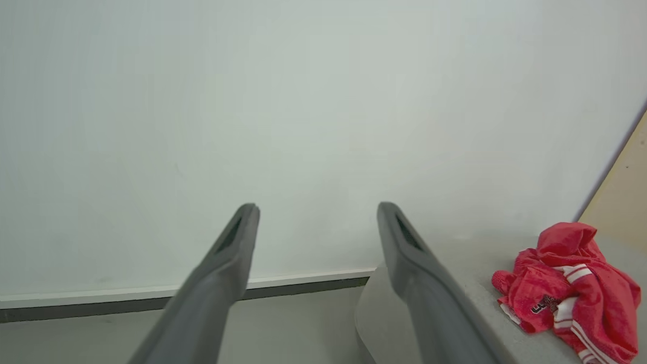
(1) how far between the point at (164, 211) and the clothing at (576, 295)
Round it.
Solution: 75 cm
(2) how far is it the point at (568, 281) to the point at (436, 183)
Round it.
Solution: 48 cm
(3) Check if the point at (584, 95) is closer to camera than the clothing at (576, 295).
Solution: no
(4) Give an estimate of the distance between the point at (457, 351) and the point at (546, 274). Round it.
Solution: 56 cm
